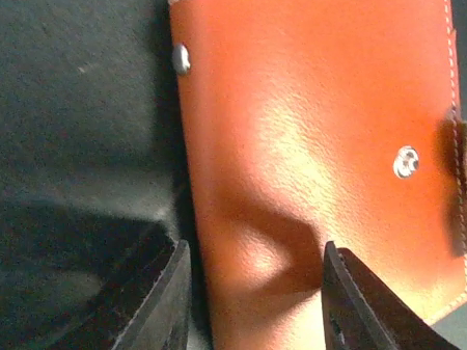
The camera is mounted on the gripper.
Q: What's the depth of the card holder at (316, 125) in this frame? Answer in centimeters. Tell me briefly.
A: The depth is 9 centimeters.
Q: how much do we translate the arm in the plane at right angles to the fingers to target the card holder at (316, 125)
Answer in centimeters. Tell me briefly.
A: About 1 centimeter to the right and 3 centimeters up.
